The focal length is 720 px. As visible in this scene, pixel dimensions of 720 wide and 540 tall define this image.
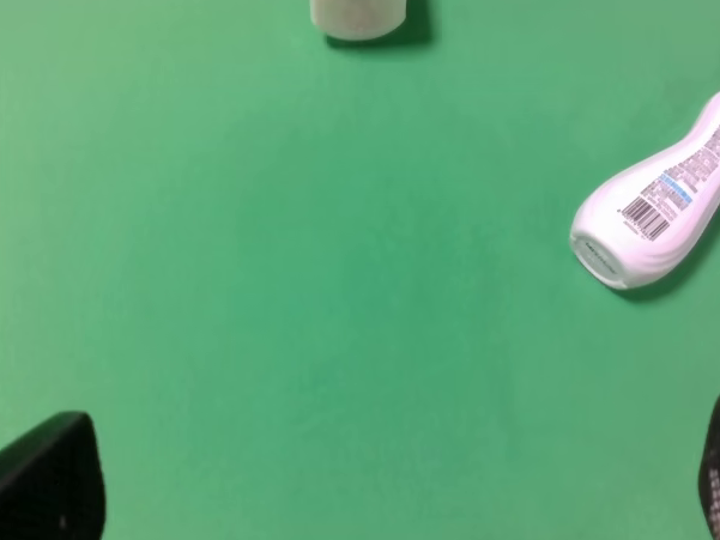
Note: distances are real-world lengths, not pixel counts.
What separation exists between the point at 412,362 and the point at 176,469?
114 millimetres

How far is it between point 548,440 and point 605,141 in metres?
0.152

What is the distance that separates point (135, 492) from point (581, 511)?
19.1cm

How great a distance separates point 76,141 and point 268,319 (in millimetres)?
139

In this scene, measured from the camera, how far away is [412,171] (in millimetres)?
367

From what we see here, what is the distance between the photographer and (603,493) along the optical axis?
1.024ft

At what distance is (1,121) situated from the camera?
383mm

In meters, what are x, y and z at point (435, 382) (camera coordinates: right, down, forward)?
(0.035, 0.052, 0.331)

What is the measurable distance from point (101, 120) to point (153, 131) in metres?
0.028

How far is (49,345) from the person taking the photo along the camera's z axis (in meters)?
0.342

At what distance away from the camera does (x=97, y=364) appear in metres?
0.338

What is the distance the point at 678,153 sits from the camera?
1.087ft

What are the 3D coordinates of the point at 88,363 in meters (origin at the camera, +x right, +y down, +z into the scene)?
(-0.125, 0.043, 0.338)

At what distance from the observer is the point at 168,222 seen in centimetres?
36.3

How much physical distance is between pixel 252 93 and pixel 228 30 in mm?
40

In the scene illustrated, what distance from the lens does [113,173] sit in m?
0.372

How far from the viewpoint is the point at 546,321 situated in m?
0.340

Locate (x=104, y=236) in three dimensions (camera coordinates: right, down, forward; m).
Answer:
(-0.125, -0.016, 0.361)
